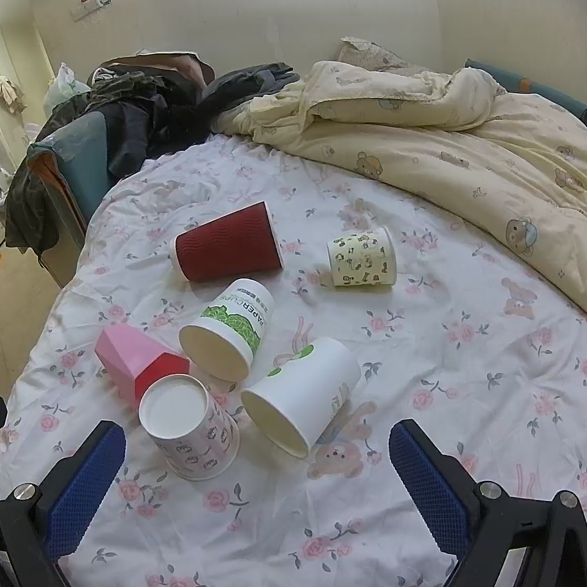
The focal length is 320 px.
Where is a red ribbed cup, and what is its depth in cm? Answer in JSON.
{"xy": [233, 244], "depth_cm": 35.6}
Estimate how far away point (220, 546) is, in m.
0.202
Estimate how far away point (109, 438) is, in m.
0.097
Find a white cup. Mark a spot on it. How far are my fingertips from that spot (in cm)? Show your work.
Where the fingertips would meet: pixel (260, 421), depth ~ 12.9 cm
White cup: pixel (297, 400), depth ~ 21.8 cm
Forward = object depth - fingertip depth = 21.8 - 12.9 = 8.9 cm
Right of the fingertips ~ 2.6 cm
Down from the fingertips ~ 1.0 cm
Straight-line distance = sqrt(forward**2 + right**2 + down**2) = sqrt(8.9**2 + 2.6**2 + 1.0**2) = 9.3 cm
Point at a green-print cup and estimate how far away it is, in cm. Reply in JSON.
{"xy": [221, 341], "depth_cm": 26.5}
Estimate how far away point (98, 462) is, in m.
0.088
